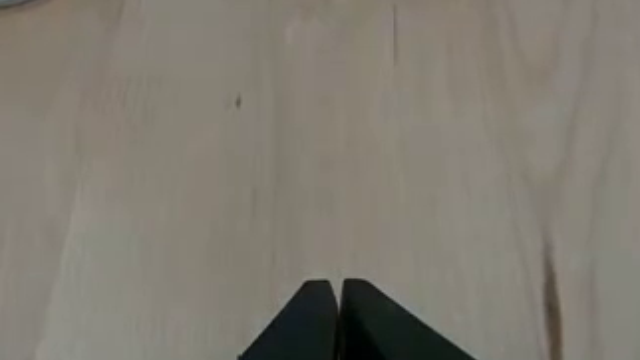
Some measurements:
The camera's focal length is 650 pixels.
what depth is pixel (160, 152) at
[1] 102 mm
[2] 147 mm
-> [2]
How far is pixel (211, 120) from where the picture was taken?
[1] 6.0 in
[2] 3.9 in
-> [1]
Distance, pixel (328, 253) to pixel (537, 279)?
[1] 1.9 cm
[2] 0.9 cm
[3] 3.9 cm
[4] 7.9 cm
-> [3]
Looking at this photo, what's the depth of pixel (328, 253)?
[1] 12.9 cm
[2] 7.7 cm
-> [1]
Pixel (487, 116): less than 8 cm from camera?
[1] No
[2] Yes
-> [1]
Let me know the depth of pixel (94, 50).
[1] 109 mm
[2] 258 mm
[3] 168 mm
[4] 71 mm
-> [3]
